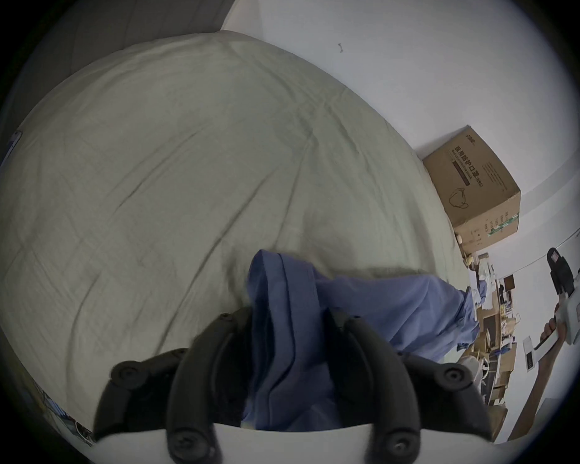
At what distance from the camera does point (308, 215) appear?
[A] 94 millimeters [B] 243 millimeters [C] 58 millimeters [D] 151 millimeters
[D]

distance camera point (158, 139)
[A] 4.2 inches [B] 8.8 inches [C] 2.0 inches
[A]

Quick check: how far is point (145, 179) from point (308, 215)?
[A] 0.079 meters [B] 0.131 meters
[B]

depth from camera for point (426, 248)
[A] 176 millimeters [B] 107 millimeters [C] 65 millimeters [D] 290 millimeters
[D]

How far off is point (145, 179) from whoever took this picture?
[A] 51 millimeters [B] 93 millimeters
[B]

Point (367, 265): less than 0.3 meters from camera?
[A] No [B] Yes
[B]

